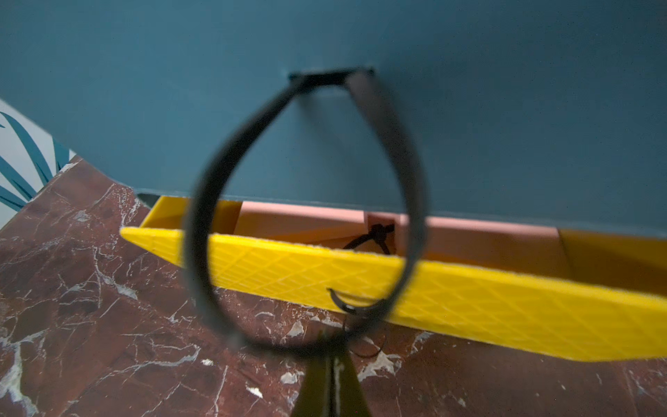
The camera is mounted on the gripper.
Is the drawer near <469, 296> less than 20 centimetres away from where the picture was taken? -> yes
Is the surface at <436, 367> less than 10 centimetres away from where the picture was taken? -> no
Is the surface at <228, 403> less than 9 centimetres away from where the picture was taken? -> no
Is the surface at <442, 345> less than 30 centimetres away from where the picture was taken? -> yes
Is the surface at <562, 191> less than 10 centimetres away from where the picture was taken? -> yes
